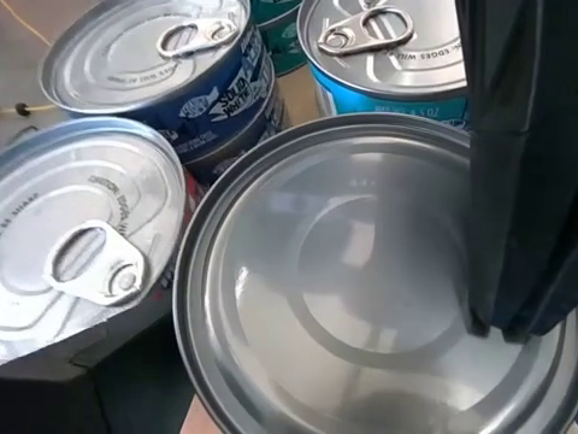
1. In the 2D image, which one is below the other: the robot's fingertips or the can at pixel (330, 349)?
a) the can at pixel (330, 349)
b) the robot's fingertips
a
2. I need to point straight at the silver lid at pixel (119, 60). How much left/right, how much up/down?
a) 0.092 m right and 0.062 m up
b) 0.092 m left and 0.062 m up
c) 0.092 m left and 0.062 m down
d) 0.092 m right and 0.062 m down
b
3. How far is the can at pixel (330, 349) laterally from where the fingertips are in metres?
0.012 m left
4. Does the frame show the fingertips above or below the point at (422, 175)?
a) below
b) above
a
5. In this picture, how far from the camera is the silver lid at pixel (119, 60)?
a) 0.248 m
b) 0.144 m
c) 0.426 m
b
